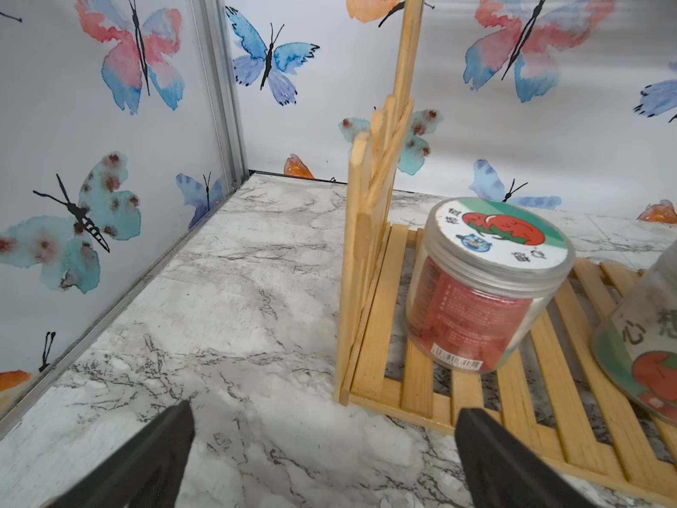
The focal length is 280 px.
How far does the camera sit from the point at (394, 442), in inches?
Approx. 7.4 inches
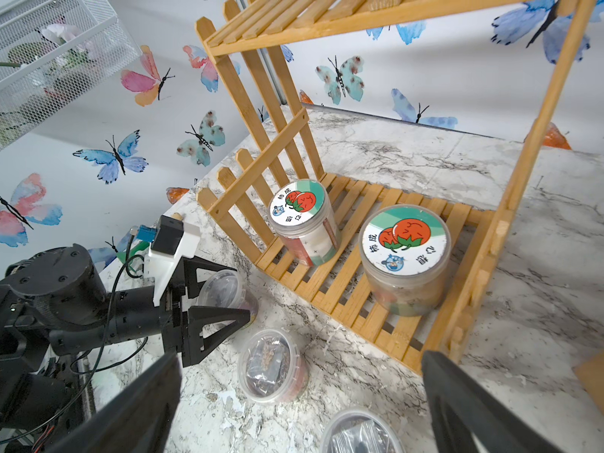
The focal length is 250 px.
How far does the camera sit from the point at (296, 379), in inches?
Approx. 10.5 inches
